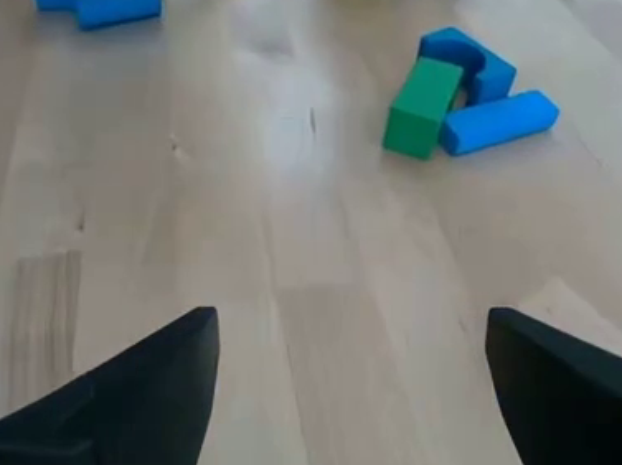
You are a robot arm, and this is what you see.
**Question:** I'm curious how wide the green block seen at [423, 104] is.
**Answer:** 1.1 inches.

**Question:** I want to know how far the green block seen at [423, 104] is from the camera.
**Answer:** 12.1 inches.

